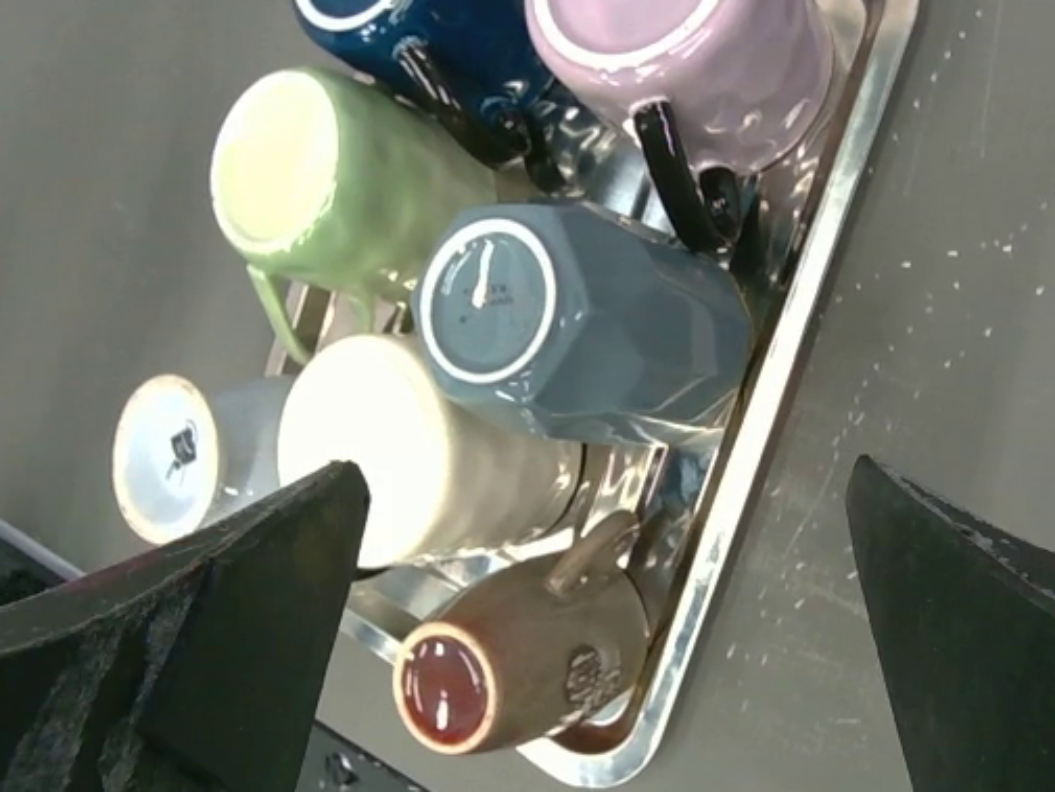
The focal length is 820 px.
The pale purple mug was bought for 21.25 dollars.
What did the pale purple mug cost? 21.25 dollars
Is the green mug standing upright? No, it's upside down.
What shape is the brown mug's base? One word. Round
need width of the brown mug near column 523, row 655 2.3 inches
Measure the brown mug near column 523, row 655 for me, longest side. 3.8 inches
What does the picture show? Several mugs of different colours sit upside down on a shiny metal tray on a grey surface, seen between two dark gripper fingers.
